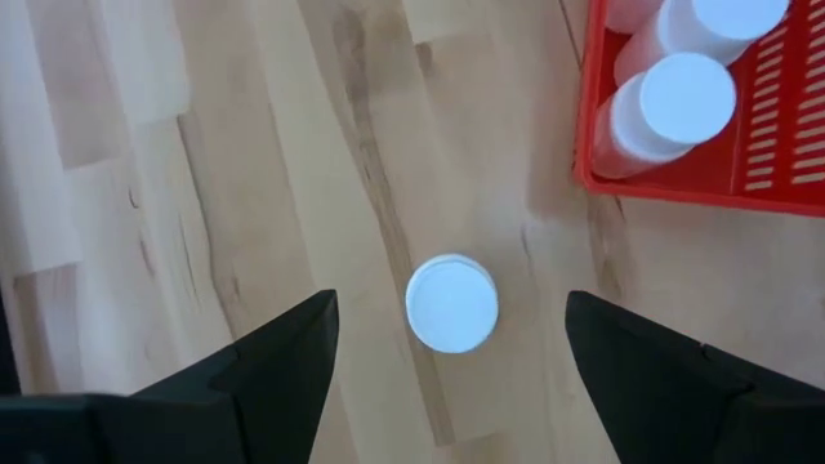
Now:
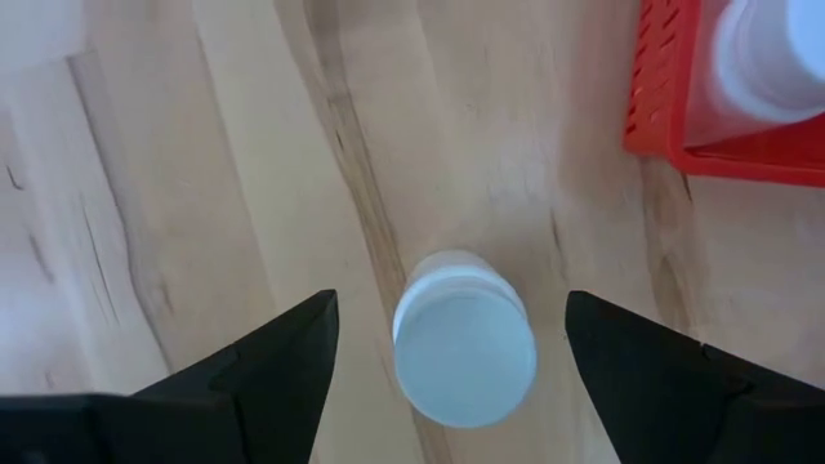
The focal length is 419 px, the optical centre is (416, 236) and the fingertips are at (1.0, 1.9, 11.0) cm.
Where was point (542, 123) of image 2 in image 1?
[515, 161]
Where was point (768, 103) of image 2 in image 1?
[646, 150]
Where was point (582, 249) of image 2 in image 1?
[544, 253]
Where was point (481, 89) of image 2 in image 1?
[470, 138]
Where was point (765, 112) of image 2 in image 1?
[646, 156]
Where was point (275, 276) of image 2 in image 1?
[318, 271]
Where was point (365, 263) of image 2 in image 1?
[385, 263]
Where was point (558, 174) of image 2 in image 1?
[526, 198]
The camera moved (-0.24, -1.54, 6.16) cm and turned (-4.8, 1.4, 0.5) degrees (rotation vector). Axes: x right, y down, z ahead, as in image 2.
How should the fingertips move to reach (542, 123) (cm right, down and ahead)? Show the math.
Match in image 1: (515, 161)
Lens distortion: small
Corrected for the turn = (515, 161) rotated by (4.8, -1.4, -0.5) degrees = (505, 124)
Disparity in x = 505 - 542 = -37 px
Pixels from centre = 505 - 416 = 89 px
Depth = (focal length * move right - pixels from centre * move ahead) / disparity = (419 * (-0.24) - 89 * 6.16) / (-37) = (-100.56 - 548.24) / (-37) = -648.8 / (-37) = 17.5 cm
Right of the camera = (x - centre x) * depth / focal length = (542 - 416) * 17.5 / 419 = 5.3 cm
Down from the camera = (y - centre y) * depth / focal length = (123 - 236) * 17.5 / 419 = -4.7 cm
Offset = (right, down, depth) - fingertips = (5.3, -4.7, 17.5) - (1.0, 1.9, 11.0) = (4.3, -6.6, 6.5) cm
Between the fingers? no
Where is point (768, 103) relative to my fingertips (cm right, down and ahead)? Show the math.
Match in image 1: (646, 150)
Lens distortion: small
Corrected for the turn = (646, 150) rotated by (4.8, -1.4, -0.5) degrees = (637, 112)
Disparity in x = 637 - 768 = -131 px
Pixels from centre = 637 - 416 = 221 px
Depth = (focal length * move right - pixels from centre * move ahead) / disparity = (419 * (-0.24) - 221 * 6.16) / (-131) = (-100.56 - 1361.36) / (-131) = -1461.92 / (-131) = 11.2 cm
Right of the camera ≈ 9.6 cm
Down from the camera ≈ -3.6 cm
Offset = (right, down, depth) - fingertips = (9.6, -3.6, 11.2) - (1.0, 1.9, 11.0) = (8.6, -5.5, 0.2) cm
Between the fingers? no
